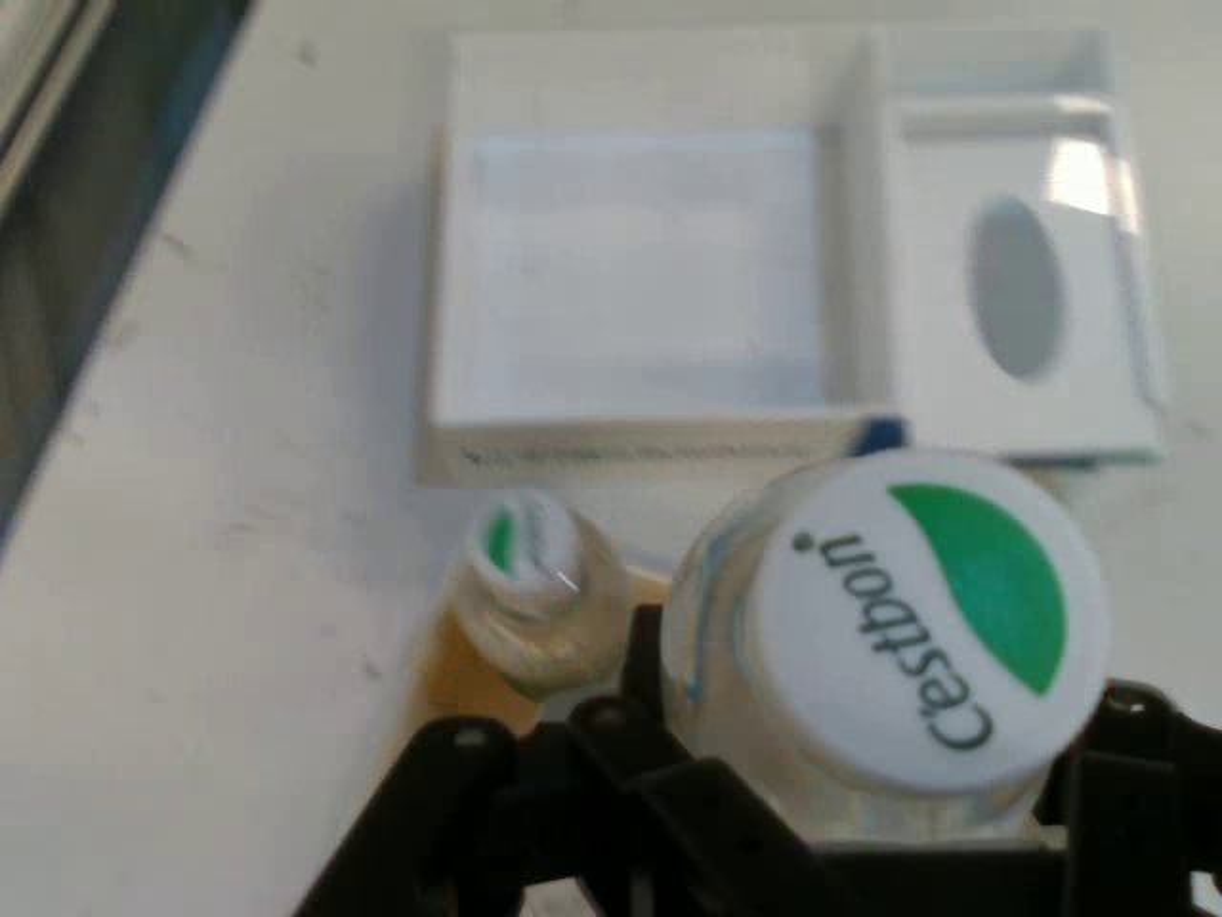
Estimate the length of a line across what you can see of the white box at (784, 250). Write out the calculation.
Actual size ≈ 32.2 cm
Endpoints: (439, 259), (1144, 242)
Apparent size = √((1144 − 439)² + (259 − 242)²) = 705 px
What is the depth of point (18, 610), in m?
0.537
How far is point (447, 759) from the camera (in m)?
0.126
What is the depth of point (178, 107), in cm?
98.6
